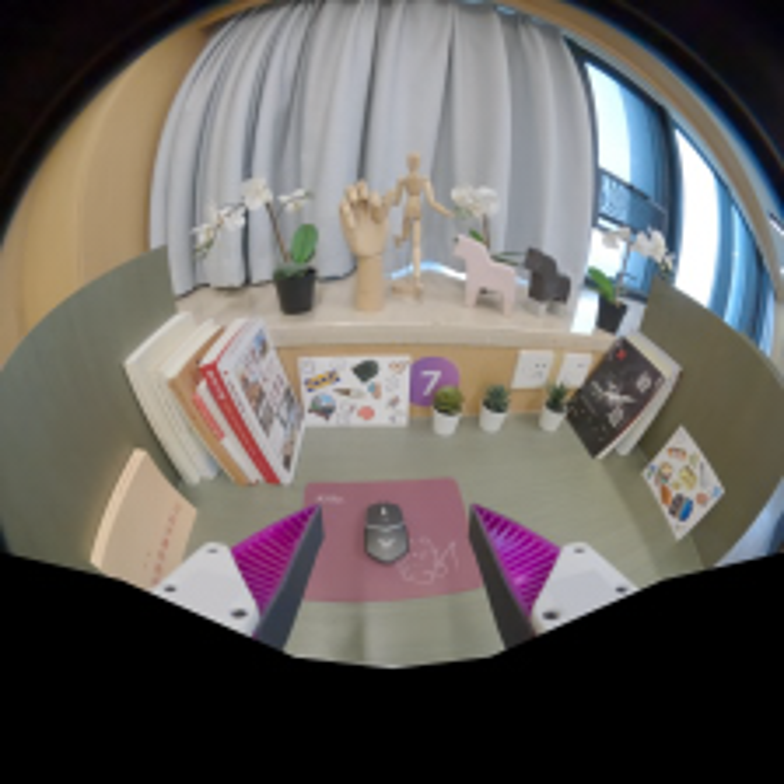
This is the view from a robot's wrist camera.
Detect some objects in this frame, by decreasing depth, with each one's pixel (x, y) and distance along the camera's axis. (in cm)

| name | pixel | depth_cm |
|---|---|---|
| small potted plant | [551, 418] | 61.1 |
| purple round sign | [428, 376] | 60.8 |
| small potted plant | [498, 400] | 59.7 |
| small potted plant | [449, 400] | 59.2 |
| pink horse figurine | [481, 271] | 58.4 |
| white orchid plant | [470, 204] | 55.2 |
| wooden mannequin figure | [414, 187] | 53.7 |
| book | [624, 379] | 53.5 |
| wooden hand model | [362, 211] | 47.9 |
| book | [250, 369] | 43.1 |
| black computer mouse | [383, 526] | 40.5 |
| book | [166, 337] | 40.0 |
| maroon mouse pad | [442, 561] | 39.4 |
| book | [204, 404] | 39.0 |
| white orchid plant | [257, 194] | 38.2 |
| book | [180, 372] | 36.1 |

